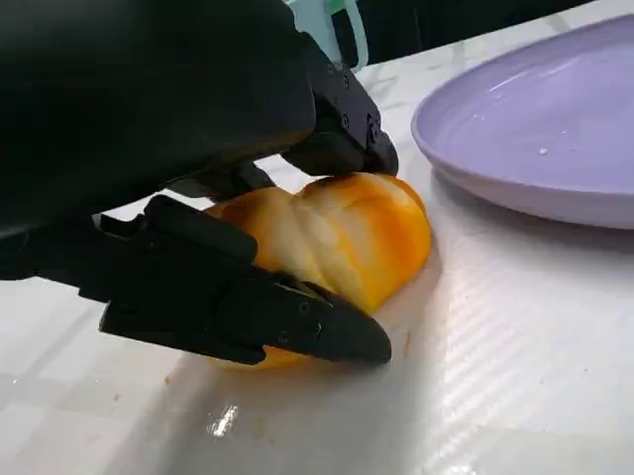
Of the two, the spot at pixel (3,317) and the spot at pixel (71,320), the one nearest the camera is the spot at pixel (71,320).
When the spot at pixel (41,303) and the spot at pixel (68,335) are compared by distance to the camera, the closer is the spot at pixel (68,335).
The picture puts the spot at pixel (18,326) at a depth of 0.233m.
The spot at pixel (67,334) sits 0.206m from the camera.
